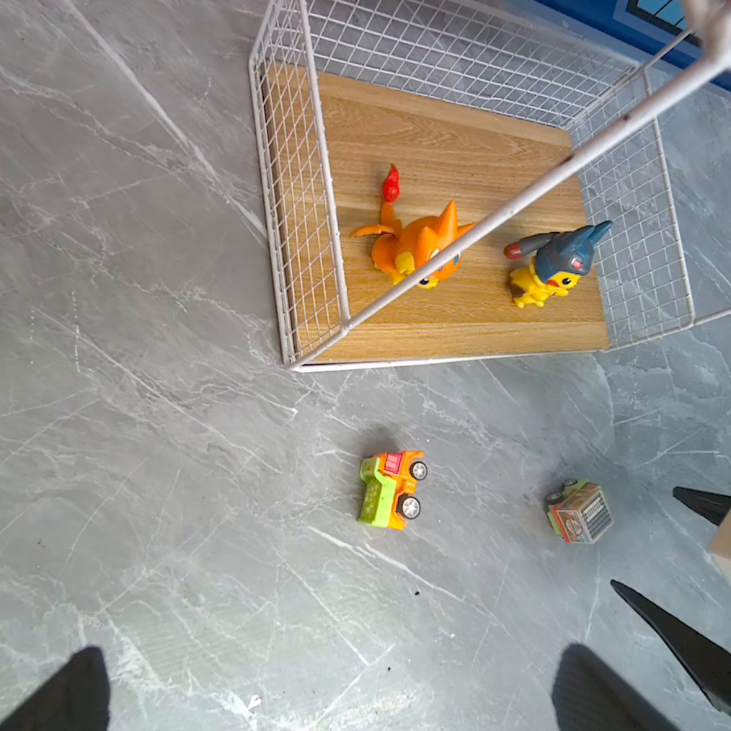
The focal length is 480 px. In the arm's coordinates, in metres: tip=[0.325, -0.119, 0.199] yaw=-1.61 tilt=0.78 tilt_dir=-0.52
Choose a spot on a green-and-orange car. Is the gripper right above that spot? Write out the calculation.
Green-and-orange car: pixel (388, 473)
Spot straight below the gripper: (183, 570)
Offset right in the picture ≈ 0.113 m
Offset up in the picture ≈ 0.048 m
Picture right, in the arm's axes = (cos(yaw), sin(yaw)) = (cos(-1.61), sin(-1.61)) = (-0.039, -0.999)
Picture up, in the arm's axes = (-sin(yaw), cos(yaw)) = (0.999, -0.039)
Move = offset right × picture right + offset up × picture up = 0.113 × (-0.039, -0.999) + 0.048 × (0.999, -0.039) = (0.044, -0.115) m
Goal = tip + move = (0.325, -0.119) + (0.044, -0.115) = (0.369, -0.234) m
Distance to move = √(0.044² + (-0.115)²) = 0.123 m
Lined up (within 0.02 m)? 0.123 ≥ 0.02, so no
